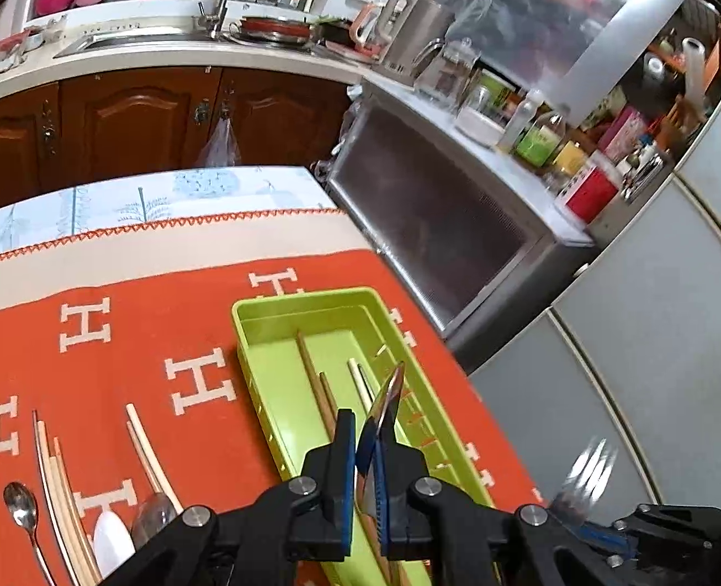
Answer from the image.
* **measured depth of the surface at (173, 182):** 359 mm
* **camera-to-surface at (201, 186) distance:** 373 mm
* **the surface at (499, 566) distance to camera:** 56 mm
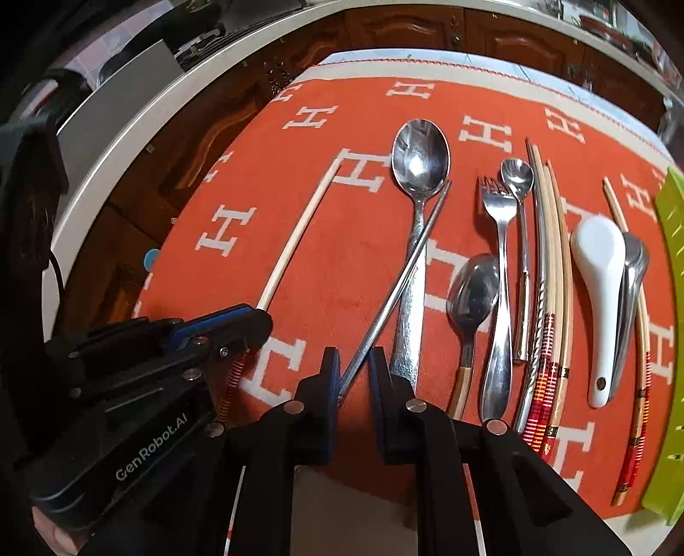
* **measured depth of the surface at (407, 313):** 133 mm
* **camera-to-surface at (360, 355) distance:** 130 mm
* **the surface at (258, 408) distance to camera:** 130 mm
